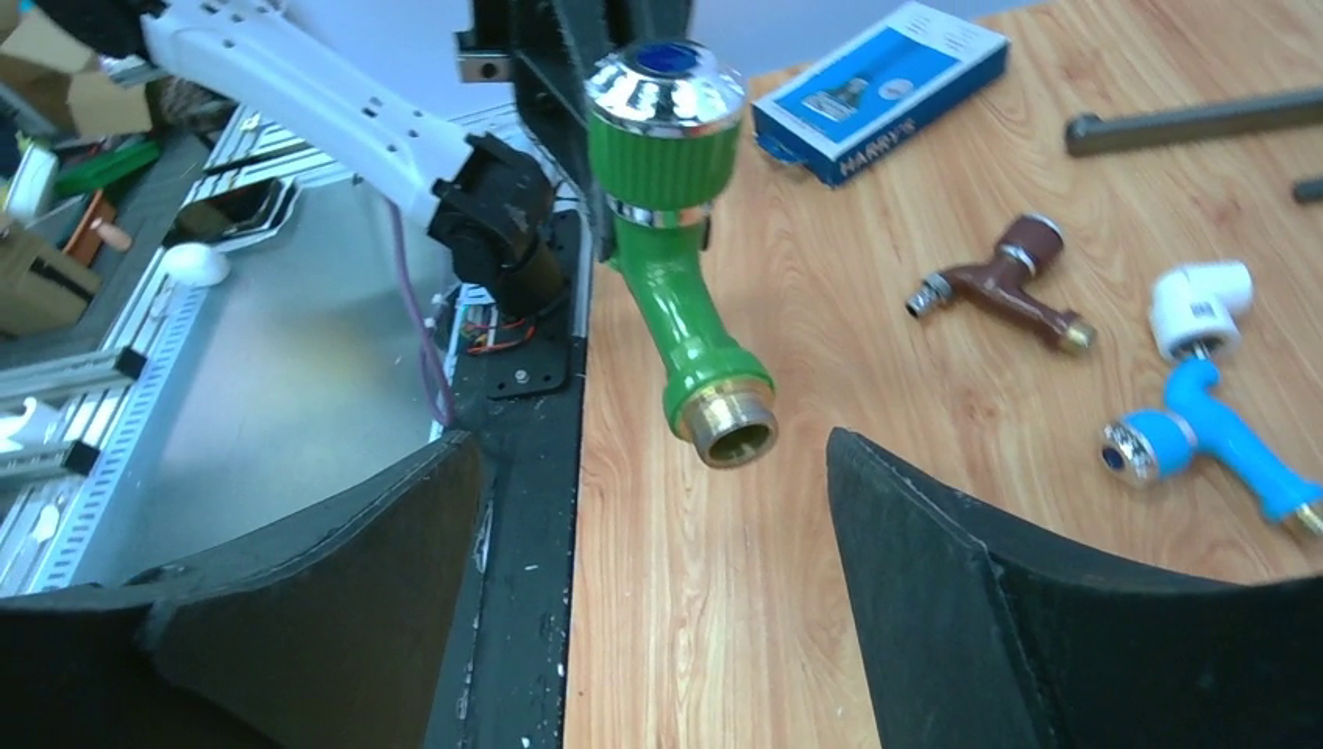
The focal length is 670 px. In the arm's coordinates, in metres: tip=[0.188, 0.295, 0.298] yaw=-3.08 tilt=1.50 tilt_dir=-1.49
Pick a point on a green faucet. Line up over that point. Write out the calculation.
Green faucet: pixel (668, 97)
Where the gripper would land: (772, 687)
Gap right in the picture ≈ 0.022 m, ignoring height (the point only appears left of the landing spot because of the viewpoint)
Gap up in the picture ≈ 0.060 m
Picture right, in the arm's axes = (cos(yaw), sin(yaw)) = (cos(-3.08), sin(-3.08)) = (-0.998, -0.062)
Picture up, in the arm's axes = (-sin(yaw), cos(yaw)) = (0.062, -0.998)
Move = gap right × picture right + gap up × picture up = 0.022 × (-0.998, -0.062) + 0.060 × (0.062, -0.998) = (-0.018, -0.061) m
New position = tip + move = (0.188, 0.295) + (-0.018, -0.061) = (0.170, 0.234) m
Length of the move = √((-0.018)² + (-0.061)²) = 0.064 m
Lined up already (within 0.02 m)? 0.064 ≥ 0.02, so no
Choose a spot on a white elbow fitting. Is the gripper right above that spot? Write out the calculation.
White elbow fitting: pixel (1200, 289)
Where the gripper would land: (772, 687)
Gap right in the picture ≈ 0.278 m
Gap up in the picture ≈ 0.192 m
Picture right, in the arm's axes = (cos(yaw), sin(yaw)) = (cos(-3.08), sin(-3.08)) = (-0.998, -0.062)
Picture up, in the arm's axes = (-sin(yaw), cos(yaw)) = (0.062, -0.998)
Move = gap right × picture right + gap up × picture up = 0.278 × (-0.998, -0.062) + 0.192 × (0.062, -0.998) = (-0.266, -0.209) m
New position = tip + move = (0.188, 0.295) + (-0.266, -0.209) = (-0.078, 0.086) m
Length of the move = √((-0.266)² + (-0.209)²) = 0.338 m
Lined up (within 0.02 m)? 0.338 ≥ 0.02, so no
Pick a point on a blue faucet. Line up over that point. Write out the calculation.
Blue faucet: pixel (1155, 440)
Where the gripper would land: (772, 687)
Gap right in the picture ≈ 0.219 m
Gap up in the picture ≈ 0.101 m
Picture right, in the arm's axes = (cos(yaw), sin(yaw)) = (cos(-3.08), sin(-3.08)) = (-0.998, -0.062)
Picture up, in the arm's axes = (-sin(yaw), cos(yaw)) = (0.062, -0.998)
Move = gap right × picture right + gap up × picture up = 0.219 × (-0.998, -0.062) + 0.101 × (0.062, -0.998) = (-0.212, -0.114) m
New position = tip + move = (0.188, 0.295) + (-0.212, -0.114) = (-0.024, 0.181) m
Length of the move = √((-0.212)² + (-0.114)²) = 0.241 m
Lined up already (within 0.02 m)? 0.241 ≥ 0.02, so no
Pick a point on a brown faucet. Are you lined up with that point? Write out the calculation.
Brown faucet: pixel (989, 281)
Where the gripper would land: (772, 687)
Gap right in the picture ≈ 0.175 m
Gap up in the picture ≈ 0.236 m
Picture right, in the arm's axes = (cos(yaw), sin(yaw)) = (cos(-3.08), sin(-3.08)) = (-0.998, -0.062)
Picture up, in the arm's axes = (-sin(yaw), cos(yaw)) = (0.062, -0.998)
Move = gap right × picture right + gap up × picture up = 0.175 × (-0.998, -0.062) + 0.236 × (0.062, -0.998) = (-0.160, -0.246) m
New position = tip + move = (0.188, 0.295) + (-0.160, -0.246) = (0.028, 0.049) m
Length of the move = √((-0.160)² + (-0.246)²) = 0.293 m
Lined up (within 0.02 m)? 0.293 ≥ 0.02, so no
